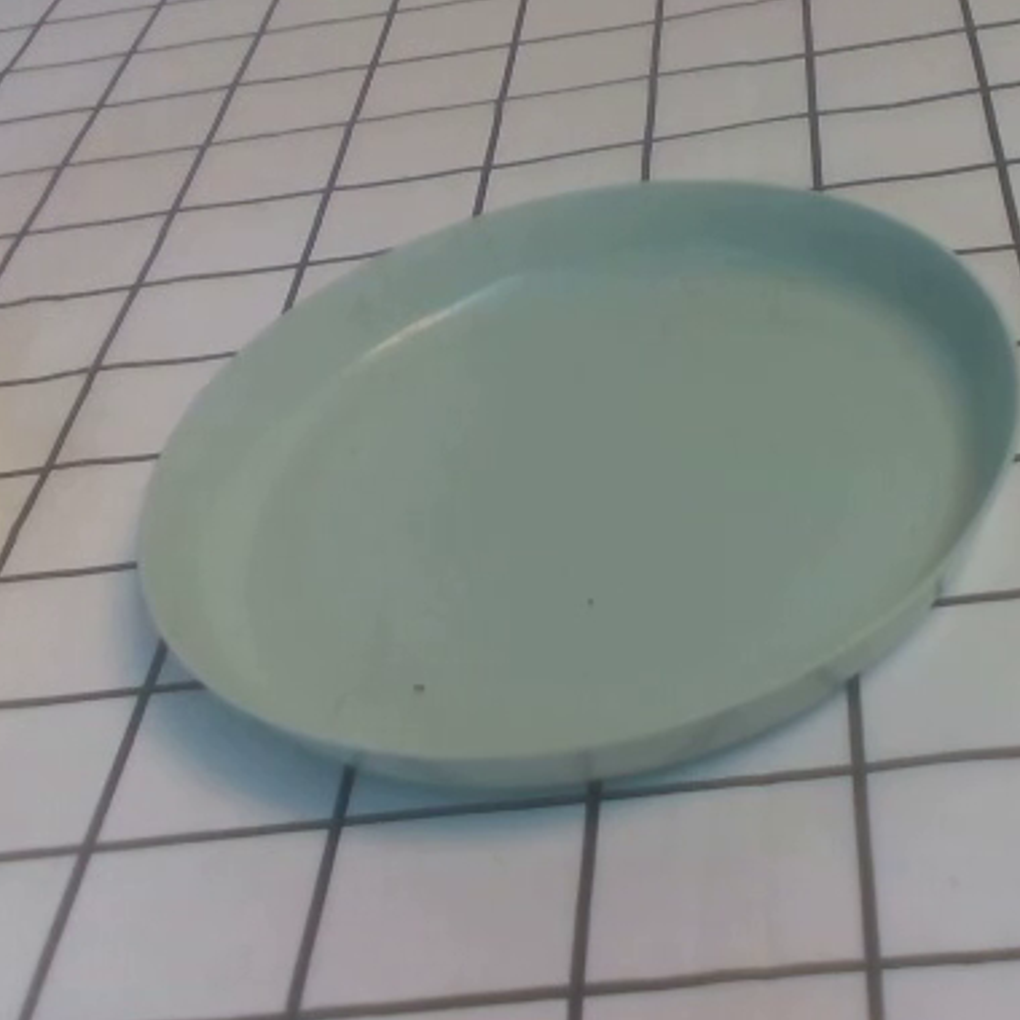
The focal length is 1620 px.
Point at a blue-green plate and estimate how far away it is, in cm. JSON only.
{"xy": [559, 500], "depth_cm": 37.9}
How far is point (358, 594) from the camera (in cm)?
36.3
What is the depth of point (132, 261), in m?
0.517
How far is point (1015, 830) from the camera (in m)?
0.294
